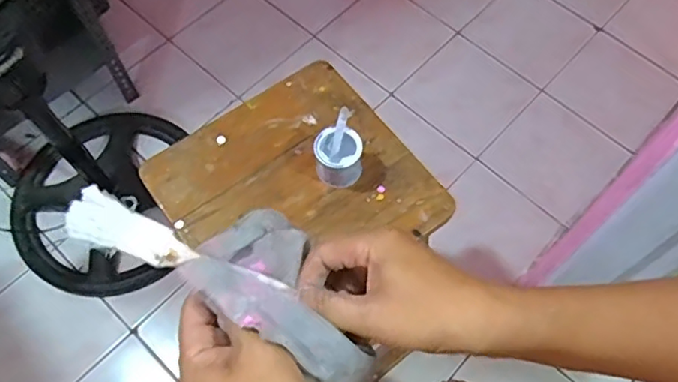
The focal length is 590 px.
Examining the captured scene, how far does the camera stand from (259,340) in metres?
0.33

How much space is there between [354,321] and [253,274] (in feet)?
0.24

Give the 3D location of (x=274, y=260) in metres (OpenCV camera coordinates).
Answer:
(-0.042, 0.045, 0.387)

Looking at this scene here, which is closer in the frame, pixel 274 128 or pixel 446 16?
pixel 274 128

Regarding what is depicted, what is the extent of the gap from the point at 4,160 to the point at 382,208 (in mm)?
1199

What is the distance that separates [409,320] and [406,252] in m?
0.04

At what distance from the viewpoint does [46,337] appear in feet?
4.40

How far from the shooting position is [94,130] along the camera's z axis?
5.135 feet

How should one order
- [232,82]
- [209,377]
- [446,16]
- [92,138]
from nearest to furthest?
[209,377]
[92,138]
[232,82]
[446,16]

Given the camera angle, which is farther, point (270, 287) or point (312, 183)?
point (312, 183)

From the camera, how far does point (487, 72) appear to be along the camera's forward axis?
1.69 meters

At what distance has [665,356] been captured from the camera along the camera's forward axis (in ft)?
1.09

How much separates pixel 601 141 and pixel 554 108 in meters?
0.15

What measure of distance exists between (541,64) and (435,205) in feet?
4.34

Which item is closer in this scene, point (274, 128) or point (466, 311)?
point (466, 311)

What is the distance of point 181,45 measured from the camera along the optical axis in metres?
1.79

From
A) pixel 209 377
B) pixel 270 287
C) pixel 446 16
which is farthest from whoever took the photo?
pixel 446 16

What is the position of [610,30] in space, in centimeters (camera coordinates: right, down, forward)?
(83.8, -49.5, 182.0)

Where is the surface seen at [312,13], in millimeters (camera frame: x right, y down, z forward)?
(-85, -564, 1895)

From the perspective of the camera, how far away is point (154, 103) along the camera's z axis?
69.16 inches

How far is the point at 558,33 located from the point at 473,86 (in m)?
0.39

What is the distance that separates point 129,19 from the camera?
6.119 feet

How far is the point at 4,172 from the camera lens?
1.52 meters
